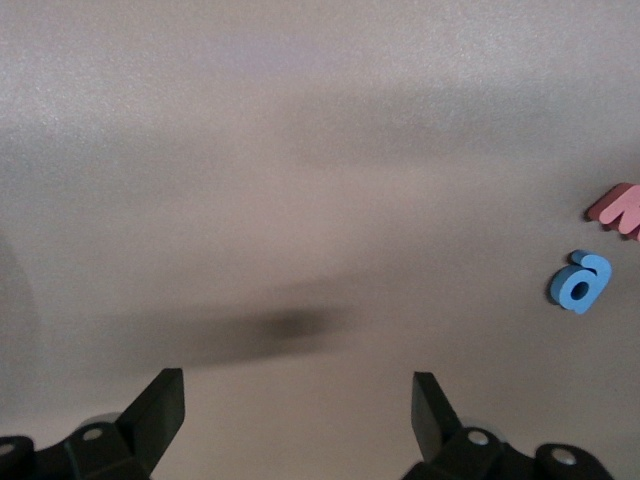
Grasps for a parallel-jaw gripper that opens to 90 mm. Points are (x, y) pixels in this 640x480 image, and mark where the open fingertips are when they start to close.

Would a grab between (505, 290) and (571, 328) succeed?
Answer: No

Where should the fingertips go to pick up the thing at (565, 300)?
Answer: [[547, 264], [607, 294]]

